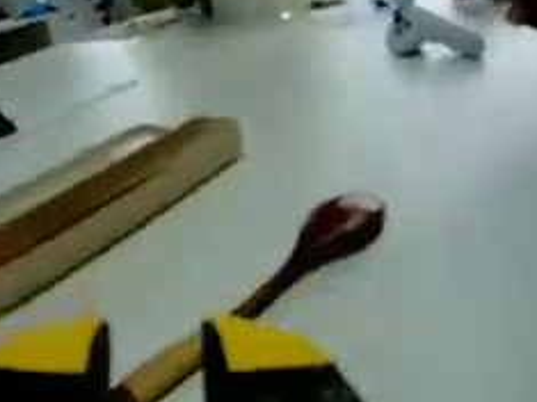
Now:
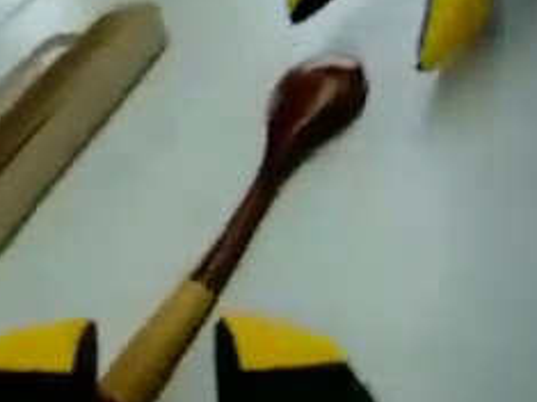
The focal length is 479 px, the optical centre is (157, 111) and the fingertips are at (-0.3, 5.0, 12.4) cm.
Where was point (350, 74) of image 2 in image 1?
[374, 213]
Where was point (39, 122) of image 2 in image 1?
[118, 192]
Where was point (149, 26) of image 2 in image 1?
[229, 137]
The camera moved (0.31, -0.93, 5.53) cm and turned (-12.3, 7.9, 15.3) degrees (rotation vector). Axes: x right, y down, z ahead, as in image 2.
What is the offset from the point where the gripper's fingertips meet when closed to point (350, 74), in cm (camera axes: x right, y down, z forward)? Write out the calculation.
Same point in image 1: (374, 213)
Lens distortion: too large to triangulate
Depth ~ 18.6 cm
Right of the camera ~ 8.0 cm
Down from the camera ~ -1.6 cm
From the fingertips = (right, down, depth) - fingertips = (8.0, -1.6, 18.6) - (-0.3, 5.0, 12.4) = (8.3, -6.6, 6.2) cm
Is that point where the fingertips would close? no
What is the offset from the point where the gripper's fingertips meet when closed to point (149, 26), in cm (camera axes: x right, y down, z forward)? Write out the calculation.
Same point in image 1: (229, 137)
Lens distortion: small
Corrected for the turn = (229, 137) rotated by (12.3, -7.9, -15.3) degrees = (154, 24)
Parallax in x = 154 - 149 = 5 px, too small to triangulate
Depth ~ 29.1 cm
Right of the camera = (x - centre x) * depth / focal length = (149 - 157) * 29.1 / 479 = -0.5 cm
Down from the camera = (y - centre y) * depth / focal length = (26 - 111) * 29.1 / 479 = -5.2 cm
From the fingertips = (right, down, depth) - fingertips = (-0.5, -5.2, 29.1) - (-0.3, 5.0, 12.4) = (-0.2, -10.2, 16.7) cm
Is that point where the fingertips would close? no
